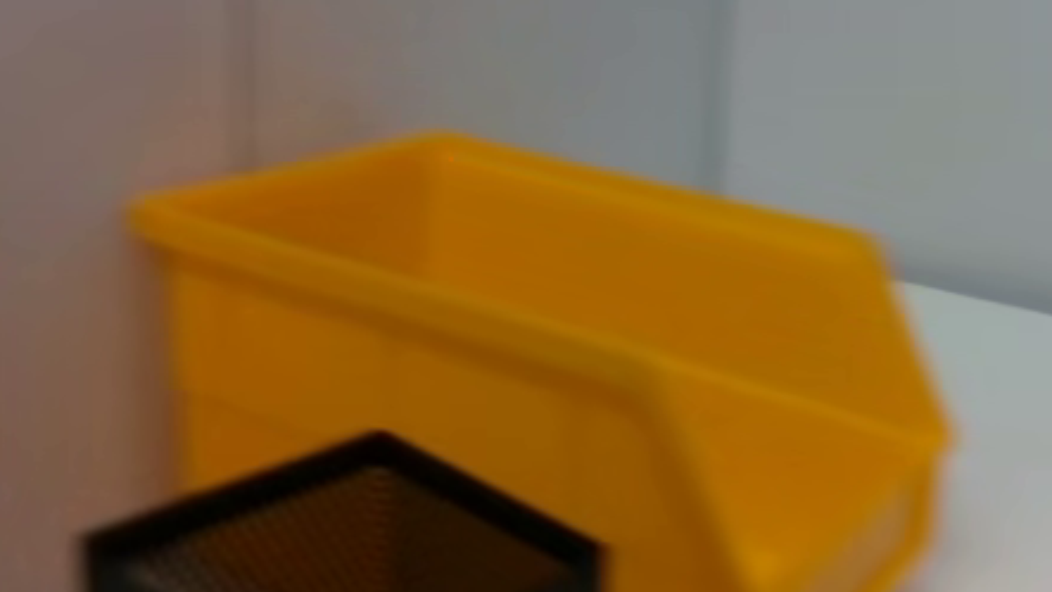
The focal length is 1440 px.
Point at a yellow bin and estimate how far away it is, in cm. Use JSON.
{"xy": [485, 338], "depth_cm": 37.9}
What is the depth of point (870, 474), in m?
0.466
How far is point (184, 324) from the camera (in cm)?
44.3
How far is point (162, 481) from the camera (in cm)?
46.2
